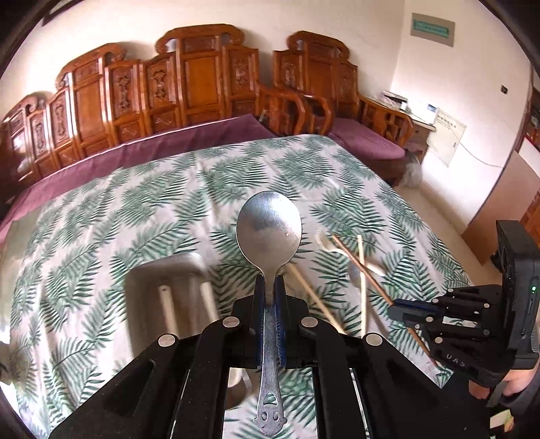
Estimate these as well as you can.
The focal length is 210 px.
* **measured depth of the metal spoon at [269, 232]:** 0.16 m
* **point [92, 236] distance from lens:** 0.34 m
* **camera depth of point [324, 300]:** 0.30 m
